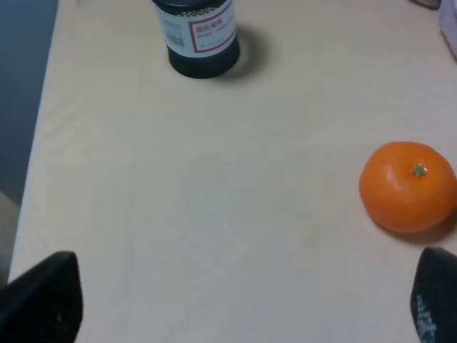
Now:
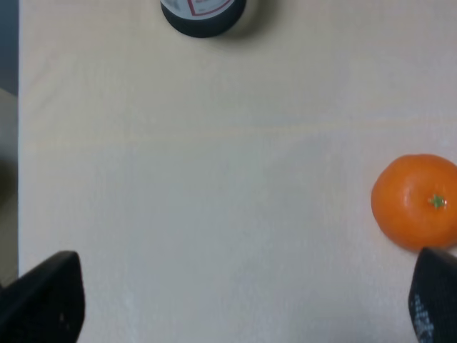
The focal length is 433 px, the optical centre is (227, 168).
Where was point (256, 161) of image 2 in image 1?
[251, 168]
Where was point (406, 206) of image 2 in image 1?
[390, 177]
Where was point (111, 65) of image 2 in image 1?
[122, 100]
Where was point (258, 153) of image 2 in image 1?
[253, 162]
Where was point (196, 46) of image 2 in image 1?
[198, 85]
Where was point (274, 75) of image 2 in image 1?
[265, 103]
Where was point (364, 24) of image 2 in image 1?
[340, 67]
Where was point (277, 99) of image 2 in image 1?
[268, 120]
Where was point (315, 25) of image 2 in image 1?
[298, 68]
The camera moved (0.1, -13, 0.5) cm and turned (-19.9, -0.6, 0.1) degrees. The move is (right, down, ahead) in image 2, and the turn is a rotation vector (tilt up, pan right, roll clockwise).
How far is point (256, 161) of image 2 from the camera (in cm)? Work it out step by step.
Match in image 1: (251, 168)
Lens distortion: small
Without the rotation = (251, 168) rotated by (19.9, 0.6, -0.1) degrees = (257, 11)
Disparity in y = 11 - 161 = -150 px
Pixels from centre = 11 - 168 = -157 px
Depth = (focal length * move down - pixels from centre * move ahead) / disparity = (433 * (-13) - (-157) * 0.5) / (-150) = (-5629 - (-78.5)) / (-150) = -5550.5 / (-150) = 37.0 cm
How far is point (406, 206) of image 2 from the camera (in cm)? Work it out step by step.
Match in image 1: (390, 177)
Lens distortion: small
Without the rotation = (390, 177) rotated by (19.9, 0.6, -0.1) degrees = (404, 21)
Disparity in y = 21 - 206 = -185 px
Pixels from centre = 21 - 168 = -147 px
Depth = (focal length * move down - pixels from centre * move ahead) / disparity = (433 * (-13) - (-147) * 0.5) / (-185) = (-5629 - (-73.5)) / (-185) = -5555.5 / (-185) = 30.0 cm
